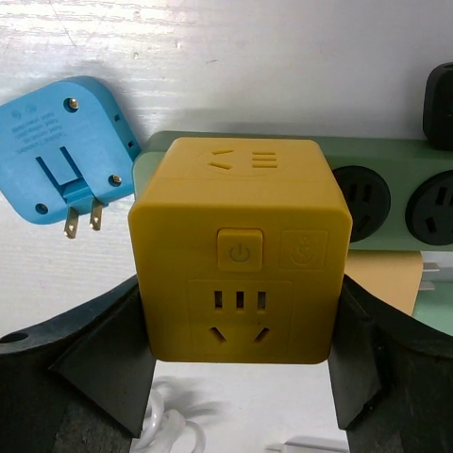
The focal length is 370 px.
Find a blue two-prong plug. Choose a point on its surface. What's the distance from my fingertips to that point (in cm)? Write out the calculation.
Where the fingertips would meet: at (242, 270), depth ≈ 14.9 cm
Blue two-prong plug: at (58, 148), depth ≈ 16.0 cm
Forward = object depth - fingertip depth = 16.0 - 14.9 = 1.1 cm
Right of the fingertips ≈ -8.1 cm
Down from the fingertips ≈ -5.2 cm
Straight-line distance = √(forward² + right² + down²) = √(1.1² + (-8.1)² + (-5.2)²) = 9.7 cm
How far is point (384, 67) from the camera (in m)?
0.162
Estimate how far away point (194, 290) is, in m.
0.109
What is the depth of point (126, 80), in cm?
16.2
